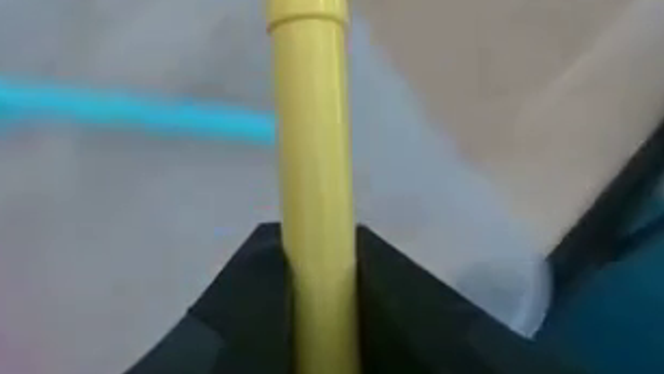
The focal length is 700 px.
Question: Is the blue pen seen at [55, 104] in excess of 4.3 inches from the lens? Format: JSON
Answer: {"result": true}

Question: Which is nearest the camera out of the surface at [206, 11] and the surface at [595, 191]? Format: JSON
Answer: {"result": "surface at [206, 11]"}

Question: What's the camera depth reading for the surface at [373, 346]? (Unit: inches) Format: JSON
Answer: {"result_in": 3.3}

